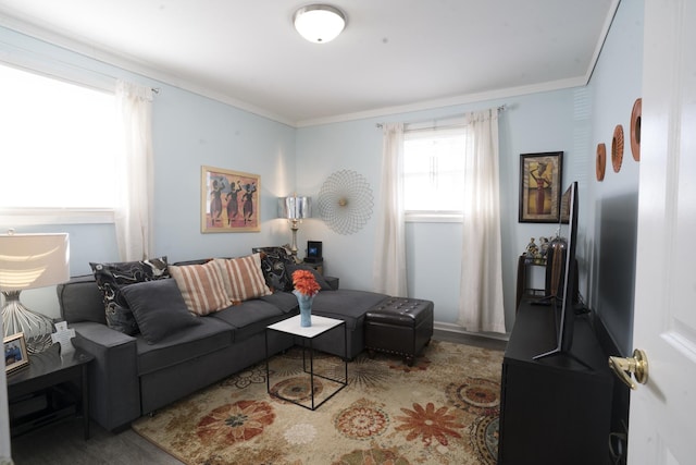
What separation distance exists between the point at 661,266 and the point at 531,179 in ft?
10.4

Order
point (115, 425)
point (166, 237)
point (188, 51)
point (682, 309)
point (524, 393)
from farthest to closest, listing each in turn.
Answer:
1. point (166, 237)
2. point (188, 51)
3. point (115, 425)
4. point (524, 393)
5. point (682, 309)

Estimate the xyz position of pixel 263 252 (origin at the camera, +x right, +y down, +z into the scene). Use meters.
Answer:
(-0.95, 0.22, 3.89)

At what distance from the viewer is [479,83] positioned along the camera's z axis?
11.4 ft

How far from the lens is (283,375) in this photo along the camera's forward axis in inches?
112

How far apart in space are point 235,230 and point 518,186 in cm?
316

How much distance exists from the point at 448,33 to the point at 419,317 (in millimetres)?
2260

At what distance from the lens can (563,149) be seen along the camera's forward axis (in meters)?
3.40

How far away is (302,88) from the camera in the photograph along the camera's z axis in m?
3.64

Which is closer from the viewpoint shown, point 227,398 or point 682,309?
point 682,309

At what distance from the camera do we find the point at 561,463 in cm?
149

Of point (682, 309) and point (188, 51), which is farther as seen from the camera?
point (188, 51)

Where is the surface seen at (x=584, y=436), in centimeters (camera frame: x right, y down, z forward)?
(100, 86, 145)

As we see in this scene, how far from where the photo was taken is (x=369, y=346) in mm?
3107

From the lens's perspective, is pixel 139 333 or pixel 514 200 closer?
pixel 139 333

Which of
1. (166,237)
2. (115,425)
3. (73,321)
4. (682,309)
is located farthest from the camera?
(166,237)

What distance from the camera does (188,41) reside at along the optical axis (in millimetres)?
2645

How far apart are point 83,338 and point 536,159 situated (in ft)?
13.3

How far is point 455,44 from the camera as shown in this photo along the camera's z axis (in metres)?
2.68

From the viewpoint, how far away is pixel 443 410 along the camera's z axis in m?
2.31

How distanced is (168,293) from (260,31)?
6.62 ft

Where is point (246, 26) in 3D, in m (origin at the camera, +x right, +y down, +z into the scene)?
(-0.72, -1.46, 2.44)

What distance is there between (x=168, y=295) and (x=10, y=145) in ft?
4.81
